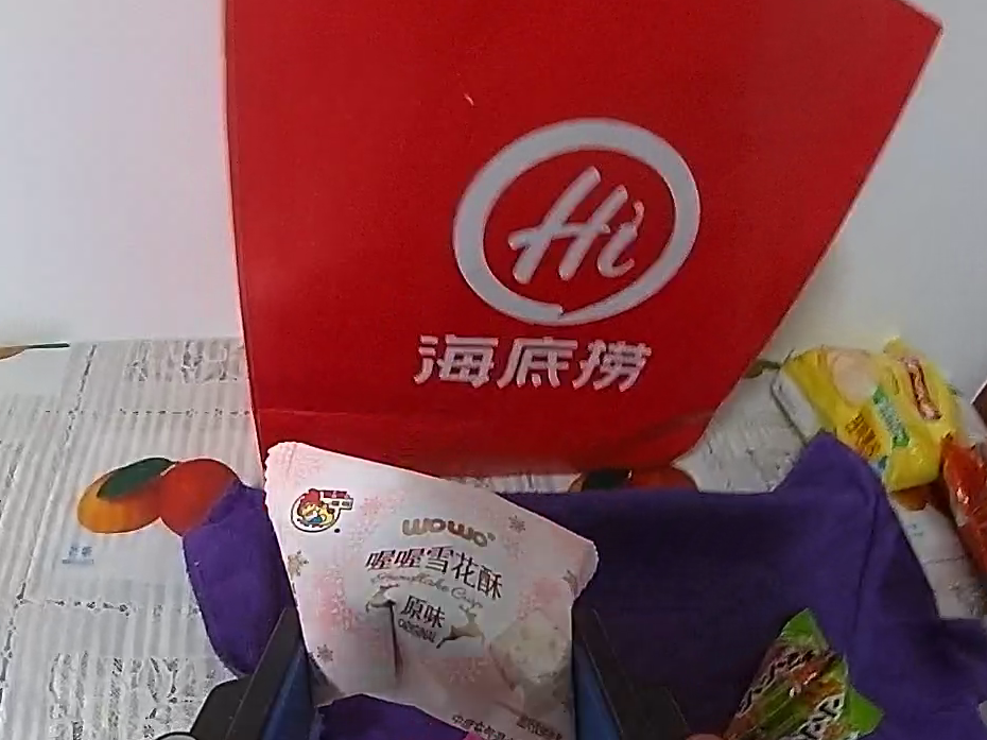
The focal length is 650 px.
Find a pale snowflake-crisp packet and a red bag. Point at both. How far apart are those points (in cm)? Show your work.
Pale snowflake-crisp packet: pixel (434, 597), depth ≈ 10.2 cm
Red bag: pixel (552, 127), depth ≈ 17.0 cm
Difference in the image plane ≈ 12.3 cm
Depth difference = 17.0 − 10.2 = 6.8 cm
Total distance = √(difference in the image plane² + depth difference²) = √(12.3² + 6.8²) = 14.1 cm
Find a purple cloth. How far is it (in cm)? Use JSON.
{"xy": [693, 587], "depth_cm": 29.0}
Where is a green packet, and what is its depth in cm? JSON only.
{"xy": [799, 707], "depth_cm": 21.2}
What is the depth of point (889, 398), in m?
0.345
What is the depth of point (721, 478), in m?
0.357
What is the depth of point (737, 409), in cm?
39.9
